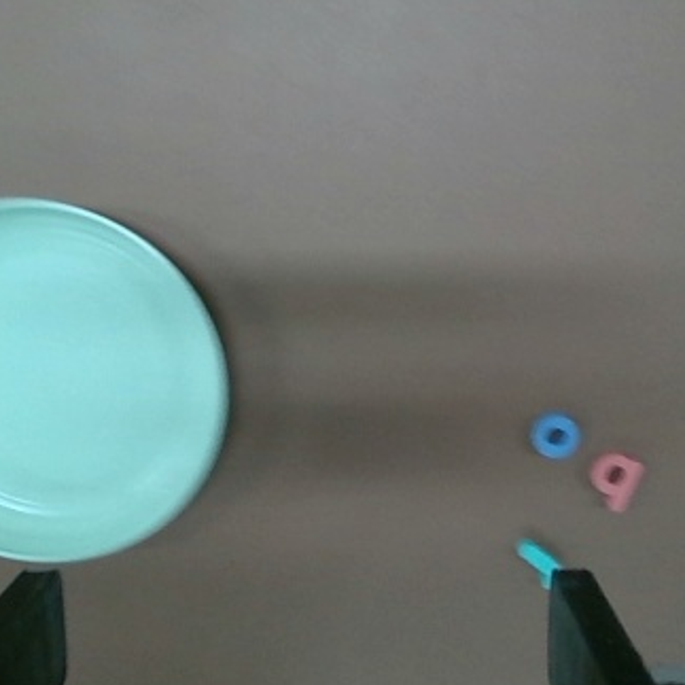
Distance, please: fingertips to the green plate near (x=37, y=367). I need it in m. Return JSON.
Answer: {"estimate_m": 0.332}
